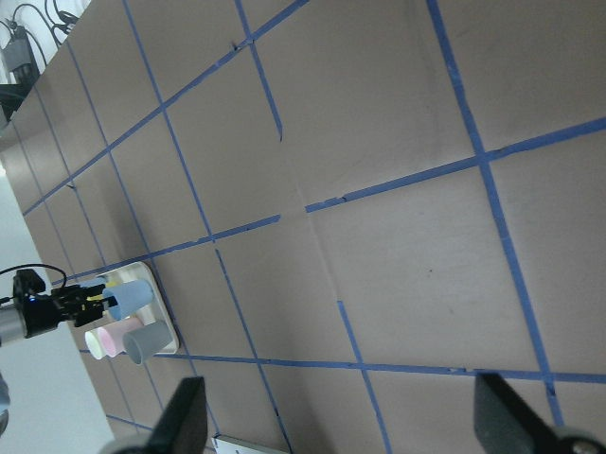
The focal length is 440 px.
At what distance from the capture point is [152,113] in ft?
2.551

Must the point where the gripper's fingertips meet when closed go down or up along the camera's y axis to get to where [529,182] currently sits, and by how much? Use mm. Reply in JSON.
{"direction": "up", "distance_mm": 98}

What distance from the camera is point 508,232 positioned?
42.2 cm

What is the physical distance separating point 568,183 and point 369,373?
1.195 ft

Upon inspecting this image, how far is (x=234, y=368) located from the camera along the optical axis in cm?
84.7

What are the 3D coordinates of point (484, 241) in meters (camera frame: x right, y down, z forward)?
(0.180, 0.015, 0.442)

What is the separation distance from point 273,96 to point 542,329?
16.44 inches

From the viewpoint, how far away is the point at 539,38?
0.355m

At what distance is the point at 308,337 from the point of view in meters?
0.680

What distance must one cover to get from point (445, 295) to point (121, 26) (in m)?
0.693

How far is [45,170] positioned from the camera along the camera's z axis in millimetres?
1142

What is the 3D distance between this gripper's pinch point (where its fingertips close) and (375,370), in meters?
0.472

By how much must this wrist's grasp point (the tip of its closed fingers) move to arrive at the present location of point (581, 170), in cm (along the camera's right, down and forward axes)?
(21.6, -10.4, 20.2)

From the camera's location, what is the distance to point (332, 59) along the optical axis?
0.506 metres

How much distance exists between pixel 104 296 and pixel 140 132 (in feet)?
1.128

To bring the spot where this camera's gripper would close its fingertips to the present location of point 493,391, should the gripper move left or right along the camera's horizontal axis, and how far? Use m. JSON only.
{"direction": "right", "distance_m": 0.045}

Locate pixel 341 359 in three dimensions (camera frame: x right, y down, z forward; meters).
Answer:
(0.053, 0.194, 0.643)

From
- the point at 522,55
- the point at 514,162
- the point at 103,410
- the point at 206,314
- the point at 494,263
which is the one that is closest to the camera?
the point at 522,55

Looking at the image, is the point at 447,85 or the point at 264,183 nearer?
the point at 447,85

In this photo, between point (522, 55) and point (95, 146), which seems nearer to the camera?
point (522, 55)

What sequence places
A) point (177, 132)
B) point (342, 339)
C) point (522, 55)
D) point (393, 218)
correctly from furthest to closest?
1. point (177, 132)
2. point (342, 339)
3. point (393, 218)
4. point (522, 55)

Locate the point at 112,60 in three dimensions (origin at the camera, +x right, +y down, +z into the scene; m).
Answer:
(-0.354, -0.308, 0.808)

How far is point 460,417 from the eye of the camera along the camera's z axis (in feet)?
1.727

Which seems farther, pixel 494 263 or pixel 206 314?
pixel 206 314

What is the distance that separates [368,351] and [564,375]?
0.806 ft

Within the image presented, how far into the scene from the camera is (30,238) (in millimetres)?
1398

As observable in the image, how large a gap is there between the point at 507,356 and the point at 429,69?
0.304m
